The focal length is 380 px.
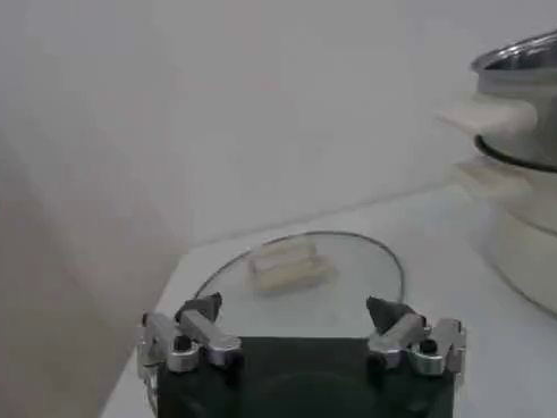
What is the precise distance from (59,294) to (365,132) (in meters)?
0.68

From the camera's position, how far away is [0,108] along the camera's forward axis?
24.10 inches

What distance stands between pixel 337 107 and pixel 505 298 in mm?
357

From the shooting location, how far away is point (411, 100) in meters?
0.58

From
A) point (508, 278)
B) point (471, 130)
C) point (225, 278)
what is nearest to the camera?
point (471, 130)

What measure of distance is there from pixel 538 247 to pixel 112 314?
2.491 feet

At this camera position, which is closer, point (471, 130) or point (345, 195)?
point (471, 130)

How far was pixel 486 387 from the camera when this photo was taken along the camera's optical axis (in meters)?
0.30

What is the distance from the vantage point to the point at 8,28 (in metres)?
0.56

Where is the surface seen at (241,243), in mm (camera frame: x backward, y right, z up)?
(-663, -66, -61)

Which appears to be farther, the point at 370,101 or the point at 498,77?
the point at 370,101

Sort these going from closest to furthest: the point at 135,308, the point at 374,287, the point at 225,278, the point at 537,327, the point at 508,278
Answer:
the point at 537,327
the point at 508,278
the point at 374,287
the point at 225,278
the point at 135,308

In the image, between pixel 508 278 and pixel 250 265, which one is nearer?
pixel 508 278

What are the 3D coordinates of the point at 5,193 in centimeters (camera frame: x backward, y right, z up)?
(-67.5, -49.9, 2.8)

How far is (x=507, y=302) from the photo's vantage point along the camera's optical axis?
1.208 ft

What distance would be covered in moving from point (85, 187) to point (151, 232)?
13.9 cm

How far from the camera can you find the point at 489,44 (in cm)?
54.6

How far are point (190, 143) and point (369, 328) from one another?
16.10 inches

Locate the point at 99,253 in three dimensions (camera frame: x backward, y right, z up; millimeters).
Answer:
(-722, -348, -87)

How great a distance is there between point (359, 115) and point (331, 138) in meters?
0.06

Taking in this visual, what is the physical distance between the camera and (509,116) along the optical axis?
0.908ft

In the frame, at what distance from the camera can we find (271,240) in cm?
64.0

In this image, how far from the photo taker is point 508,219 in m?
0.35
